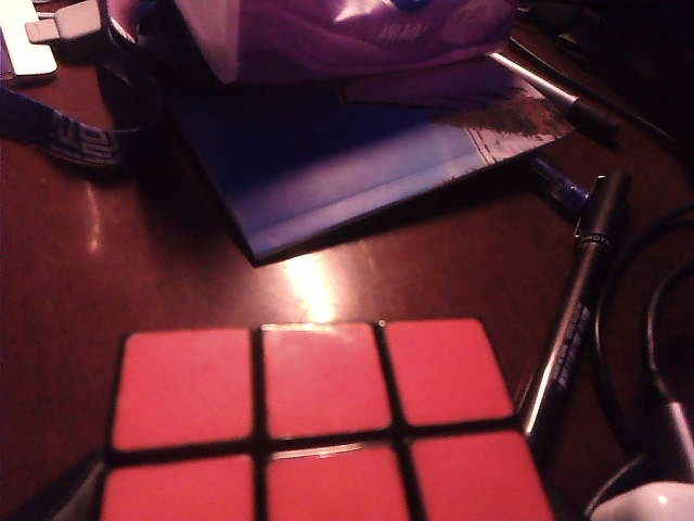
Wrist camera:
Prompt: How close are the fingertips to the purple packet @ [358, 37], distance-wise? No need to be exact.
Response: About 15 cm from the purple packet @ [358, 37].

Prompt: How close are the fingertips to the black pen @ [575, 315], distance-wise? No need to be exact.
Response: About 11 cm from the black pen @ [575, 315].

Prompt: How close are the fingertips to the blue notebook @ [347, 163], distance-wise? No need to be exact.
Response: About 12 cm from the blue notebook @ [347, 163].

